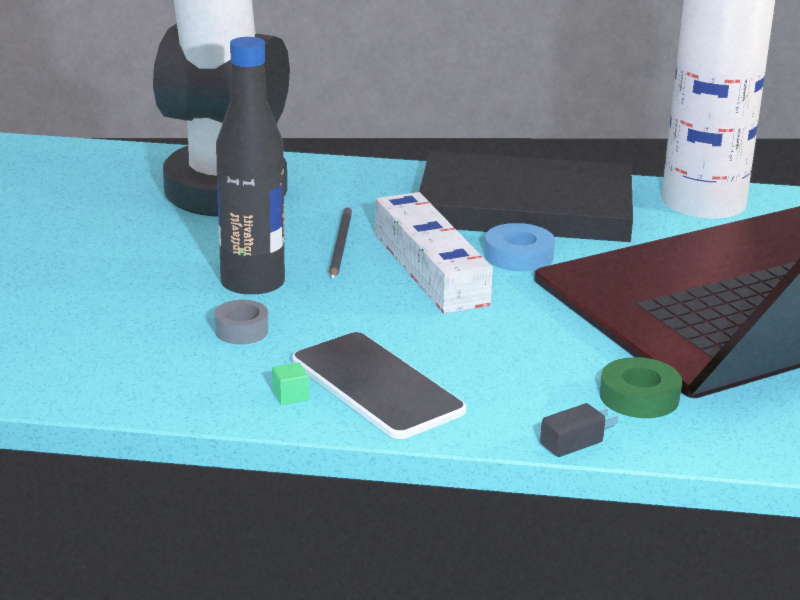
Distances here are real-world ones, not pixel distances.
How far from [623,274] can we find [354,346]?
28.4 cm

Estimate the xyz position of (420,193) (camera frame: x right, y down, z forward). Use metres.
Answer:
(0.020, -0.105, 1.544)

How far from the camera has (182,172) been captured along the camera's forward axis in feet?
5.216

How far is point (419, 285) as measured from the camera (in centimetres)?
145.5

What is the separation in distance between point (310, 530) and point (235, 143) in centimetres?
142.6

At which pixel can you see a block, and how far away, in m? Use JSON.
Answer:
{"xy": [290, 383], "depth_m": 1.260}

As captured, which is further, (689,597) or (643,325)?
(689,597)

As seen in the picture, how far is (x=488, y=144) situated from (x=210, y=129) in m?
2.732

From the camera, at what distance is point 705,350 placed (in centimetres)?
133.8

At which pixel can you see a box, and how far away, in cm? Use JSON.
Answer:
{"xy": [531, 194], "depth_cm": 158.4}

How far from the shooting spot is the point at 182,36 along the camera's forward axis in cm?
152.3

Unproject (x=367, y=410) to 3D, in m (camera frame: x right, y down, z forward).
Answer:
(-0.026, 0.088, 1.249)

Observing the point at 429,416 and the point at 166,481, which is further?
the point at 166,481

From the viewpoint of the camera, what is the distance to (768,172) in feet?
13.533

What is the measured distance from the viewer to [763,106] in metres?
4.291

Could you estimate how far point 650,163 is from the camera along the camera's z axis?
4159mm

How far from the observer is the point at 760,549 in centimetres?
267.6

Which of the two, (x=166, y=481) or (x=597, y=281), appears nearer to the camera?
(x=597, y=281)

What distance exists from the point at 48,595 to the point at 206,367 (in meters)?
1.337
